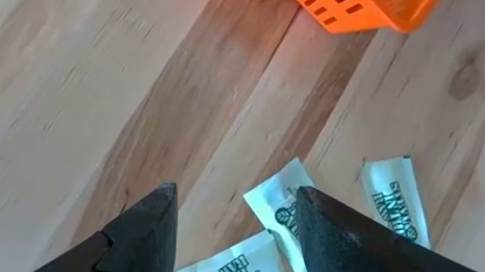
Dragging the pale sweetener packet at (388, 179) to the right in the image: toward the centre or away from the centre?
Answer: Away from the centre
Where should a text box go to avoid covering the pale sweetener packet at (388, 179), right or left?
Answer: Left
